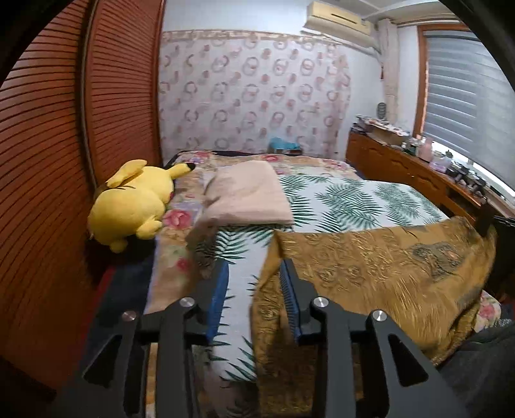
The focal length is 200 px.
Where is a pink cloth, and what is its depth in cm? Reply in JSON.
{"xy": [244, 193], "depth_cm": 36.2}
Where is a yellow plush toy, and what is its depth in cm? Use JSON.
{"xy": [131, 206], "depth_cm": 47.0}
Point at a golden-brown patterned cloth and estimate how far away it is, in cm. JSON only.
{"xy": [388, 263], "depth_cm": 24.1}
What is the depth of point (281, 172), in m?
1.30
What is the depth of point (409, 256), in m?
0.25
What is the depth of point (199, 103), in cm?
180.0
